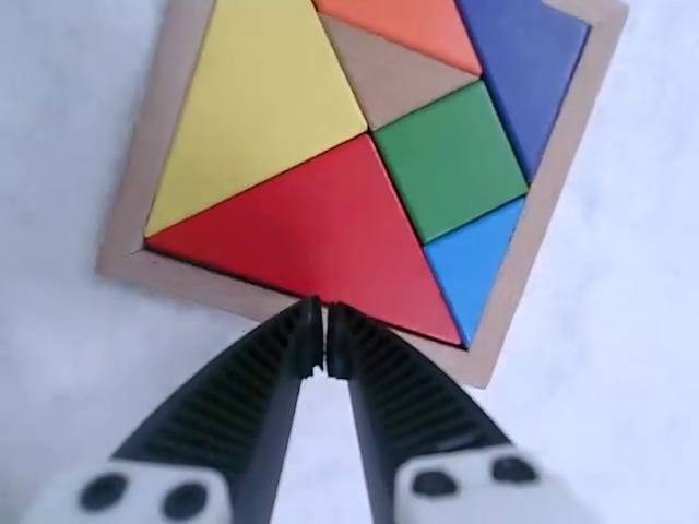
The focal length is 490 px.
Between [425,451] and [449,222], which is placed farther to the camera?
[449,222]

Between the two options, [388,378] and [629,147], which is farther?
[629,147]

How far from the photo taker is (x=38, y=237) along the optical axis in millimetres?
148

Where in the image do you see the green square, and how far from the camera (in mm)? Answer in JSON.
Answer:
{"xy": [448, 158], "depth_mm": 150}

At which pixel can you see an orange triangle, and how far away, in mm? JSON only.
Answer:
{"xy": [404, 23], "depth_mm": 146}

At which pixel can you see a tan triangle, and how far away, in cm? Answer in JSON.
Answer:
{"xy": [388, 81], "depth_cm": 14.7}

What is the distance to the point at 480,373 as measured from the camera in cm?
15.6

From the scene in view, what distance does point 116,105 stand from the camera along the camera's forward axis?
0.486 ft

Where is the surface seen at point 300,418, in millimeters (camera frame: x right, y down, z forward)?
(-18, 49, 156)

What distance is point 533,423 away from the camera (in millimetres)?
161

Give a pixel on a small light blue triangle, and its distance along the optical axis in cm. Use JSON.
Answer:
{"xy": [475, 268], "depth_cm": 15.3}

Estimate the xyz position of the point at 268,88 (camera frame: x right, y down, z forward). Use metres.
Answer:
(-0.026, -0.051, 0.145)

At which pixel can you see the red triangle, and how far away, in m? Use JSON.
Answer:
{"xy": [316, 235], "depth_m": 0.150}

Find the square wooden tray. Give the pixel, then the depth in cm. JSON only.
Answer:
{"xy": [153, 131], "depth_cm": 14.4}

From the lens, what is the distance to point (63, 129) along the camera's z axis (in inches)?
5.83

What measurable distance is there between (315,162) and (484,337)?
0.248 ft

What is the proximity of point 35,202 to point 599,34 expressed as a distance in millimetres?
179

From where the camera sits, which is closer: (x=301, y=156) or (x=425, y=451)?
(x=425, y=451)

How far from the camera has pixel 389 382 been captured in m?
0.103

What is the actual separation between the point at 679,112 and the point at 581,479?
124mm

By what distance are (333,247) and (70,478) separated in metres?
0.091

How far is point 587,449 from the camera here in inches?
6.44

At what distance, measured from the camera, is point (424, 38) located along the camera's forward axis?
0.481ft
